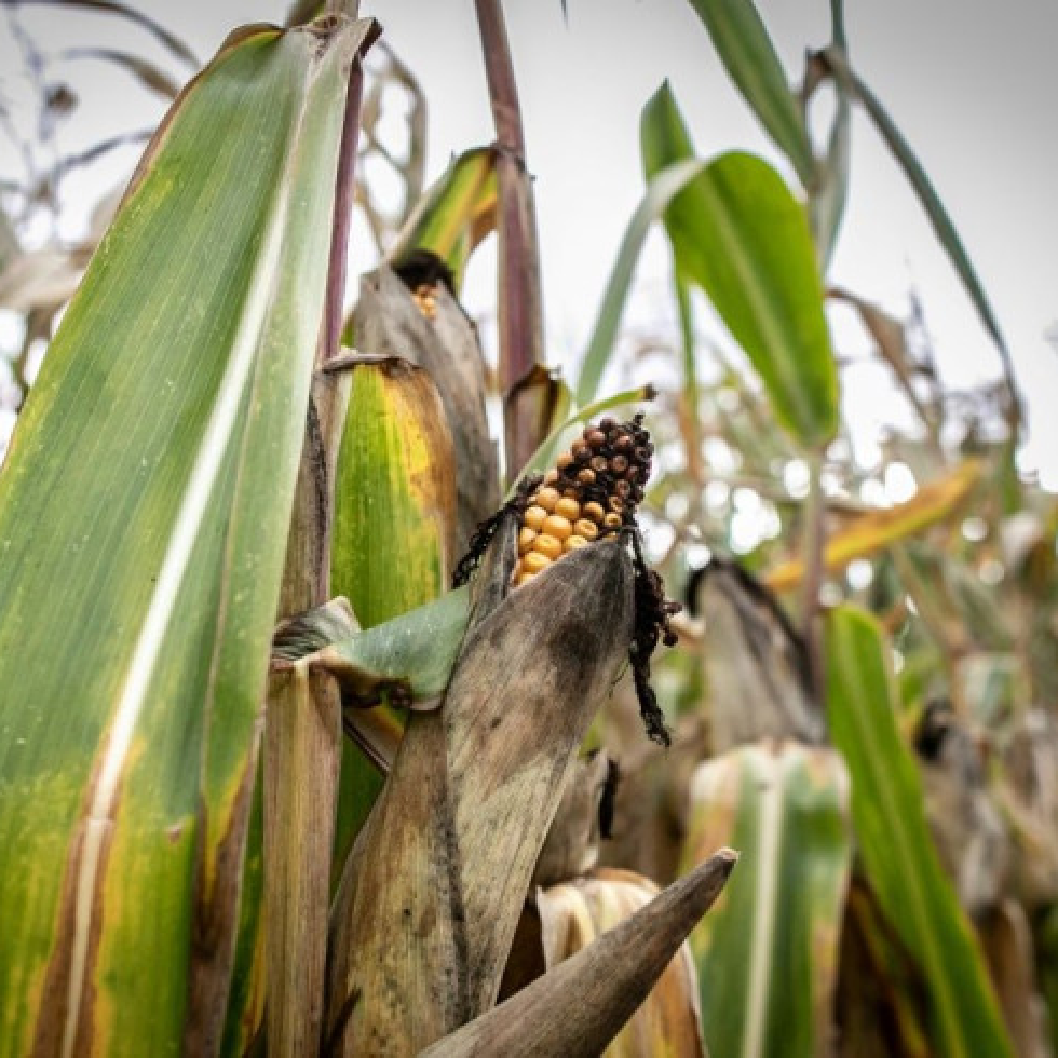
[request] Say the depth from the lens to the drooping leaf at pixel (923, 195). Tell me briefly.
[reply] About 62.4 centimetres from the camera.
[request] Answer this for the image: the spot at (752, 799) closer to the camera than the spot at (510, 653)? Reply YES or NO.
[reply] NO
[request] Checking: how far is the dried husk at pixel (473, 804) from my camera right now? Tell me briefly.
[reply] 38.8 centimetres, roughly.
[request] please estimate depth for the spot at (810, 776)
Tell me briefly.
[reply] I'd estimate 81.1 centimetres.
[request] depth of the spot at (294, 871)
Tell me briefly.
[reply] Roughly 38.1 centimetres from the viewpoint.
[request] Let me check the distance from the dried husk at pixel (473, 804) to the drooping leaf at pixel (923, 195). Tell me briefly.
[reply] My estimate is 42.5 centimetres.
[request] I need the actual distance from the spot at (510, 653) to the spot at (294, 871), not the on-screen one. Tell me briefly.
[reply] Estimated: 9.9 centimetres.
